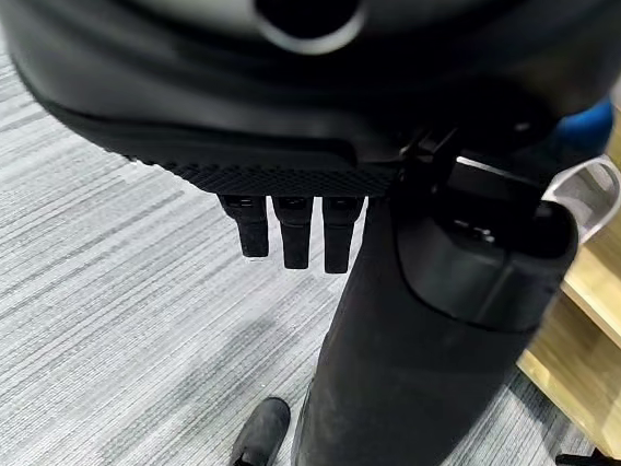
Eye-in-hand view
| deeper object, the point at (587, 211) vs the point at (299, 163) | the point at (587, 211) |
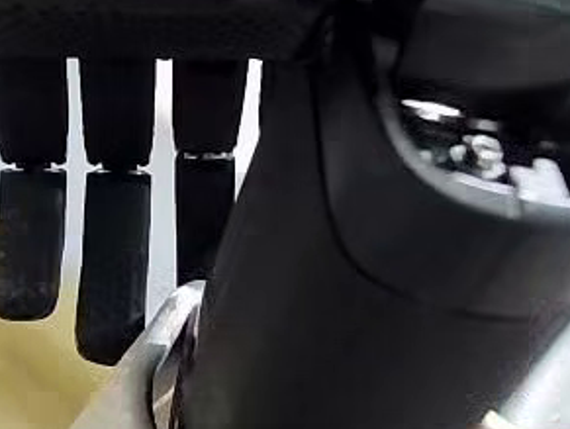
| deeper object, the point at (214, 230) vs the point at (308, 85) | the point at (214, 230) |
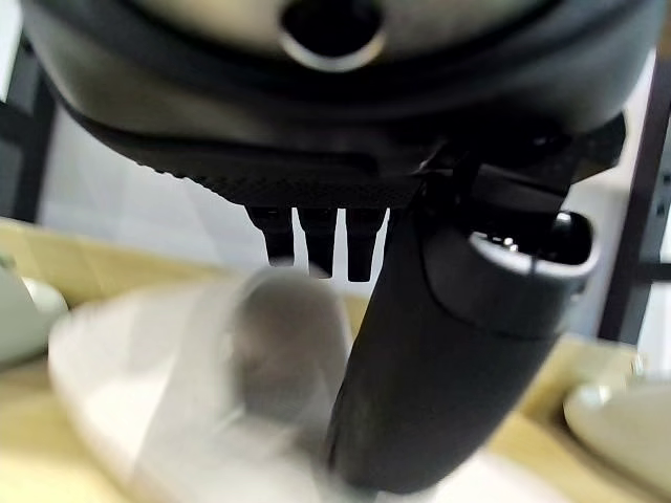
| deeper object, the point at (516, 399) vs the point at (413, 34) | the point at (516, 399) |
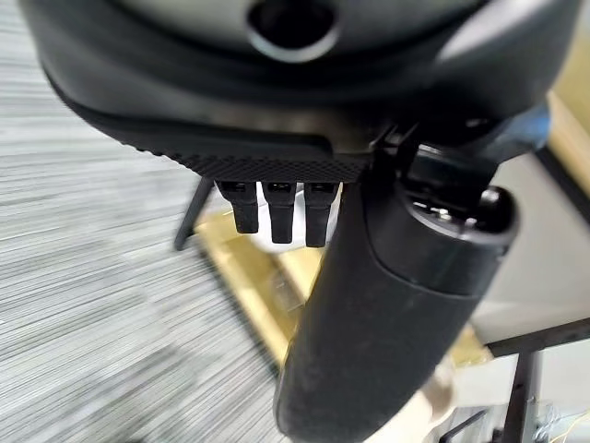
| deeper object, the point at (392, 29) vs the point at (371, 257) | the point at (371, 257) |
